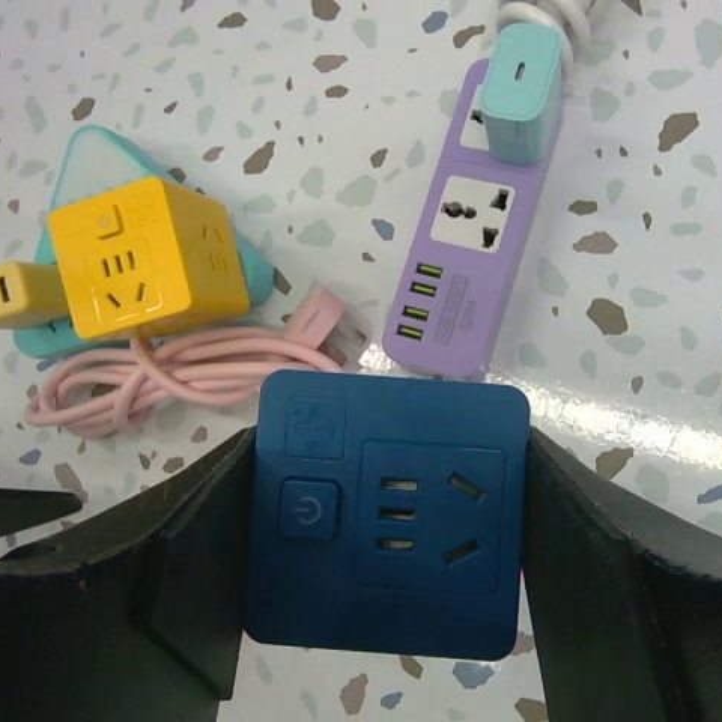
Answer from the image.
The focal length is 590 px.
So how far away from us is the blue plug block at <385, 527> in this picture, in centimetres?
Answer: 12.3 centimetres
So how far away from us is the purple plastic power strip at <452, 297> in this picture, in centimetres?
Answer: 27.9 centimetres
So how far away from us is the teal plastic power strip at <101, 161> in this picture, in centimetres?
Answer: 31.8 centimetres
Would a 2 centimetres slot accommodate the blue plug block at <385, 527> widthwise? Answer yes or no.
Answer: no
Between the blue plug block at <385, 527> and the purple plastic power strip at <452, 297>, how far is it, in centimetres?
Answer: 17.2 centimetres
